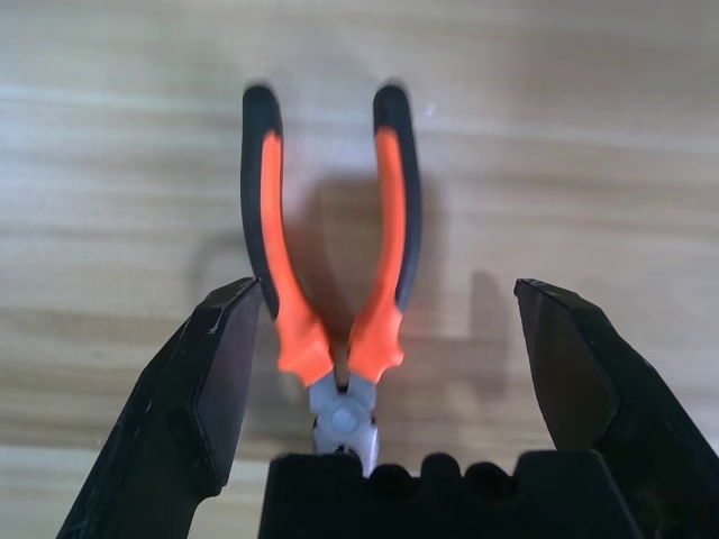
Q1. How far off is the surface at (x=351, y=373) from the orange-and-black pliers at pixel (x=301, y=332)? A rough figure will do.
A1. Measured in 3D, the distance from the orange-and-black pliers at pixel (x=301, y=332) to the surface at (x=351, y=373) is 2 cm.

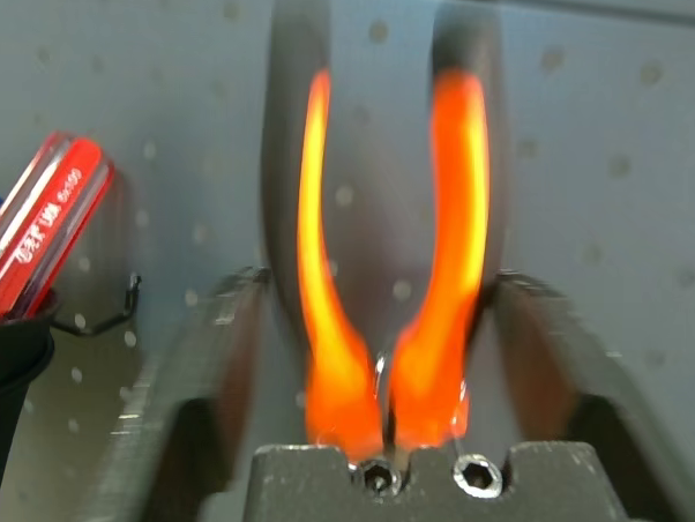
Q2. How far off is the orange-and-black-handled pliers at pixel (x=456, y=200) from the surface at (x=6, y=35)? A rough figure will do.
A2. Measured in 3D, the distance from the surface at (x=6, y=35) to the orange-and-black-handled pliers at pixel (x=456, y=200) is 19 cm.

